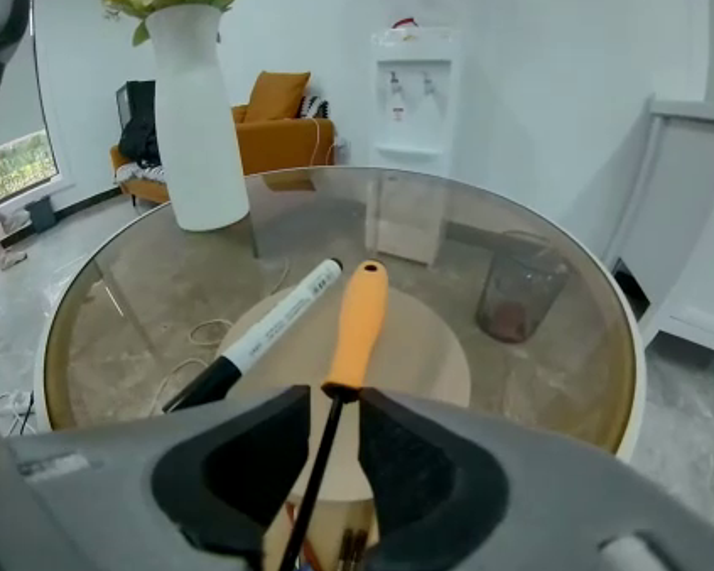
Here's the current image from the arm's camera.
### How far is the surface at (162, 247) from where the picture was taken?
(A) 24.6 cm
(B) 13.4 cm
A

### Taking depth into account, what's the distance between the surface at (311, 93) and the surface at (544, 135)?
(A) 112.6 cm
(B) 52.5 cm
A

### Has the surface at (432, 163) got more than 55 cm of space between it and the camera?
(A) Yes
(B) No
A

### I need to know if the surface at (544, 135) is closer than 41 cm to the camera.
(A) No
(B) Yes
A

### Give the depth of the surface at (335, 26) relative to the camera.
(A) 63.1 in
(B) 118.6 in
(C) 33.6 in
C

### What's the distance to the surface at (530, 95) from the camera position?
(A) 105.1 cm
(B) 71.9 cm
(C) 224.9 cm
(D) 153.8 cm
B

